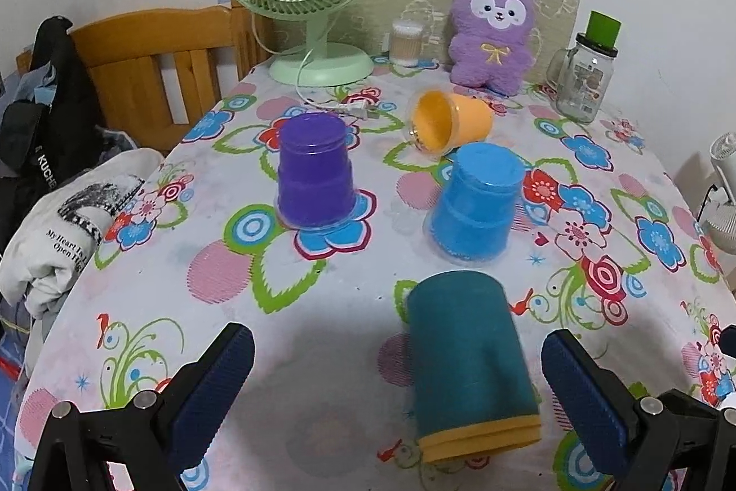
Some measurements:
Find a small container. Give the pixel, then the depth in inches.
Answer: (x=407, y=43), 21.0 in
Please work out how wide the blue cup at (x=474, y=200) is. Reply in plain English.
Answer: It's about 2.3 in across.
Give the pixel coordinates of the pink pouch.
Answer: This photo doesn't show any pink pouch.
what depth is the purple plush toy at
Reply in plain English.
Answer: That's 18.0 in.
